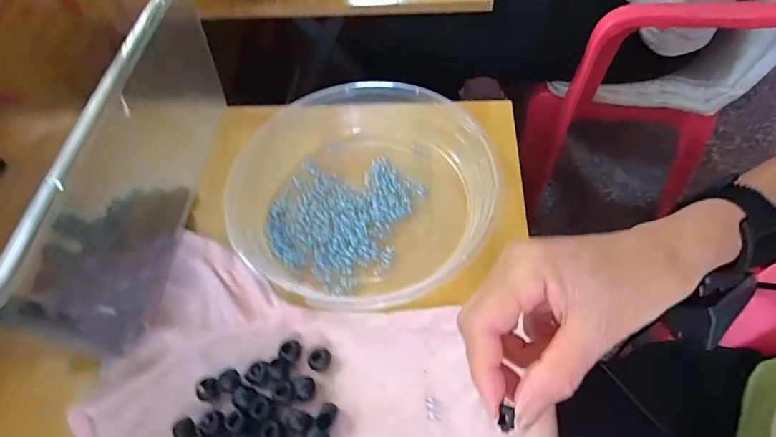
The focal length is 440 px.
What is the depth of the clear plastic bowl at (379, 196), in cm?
36.0
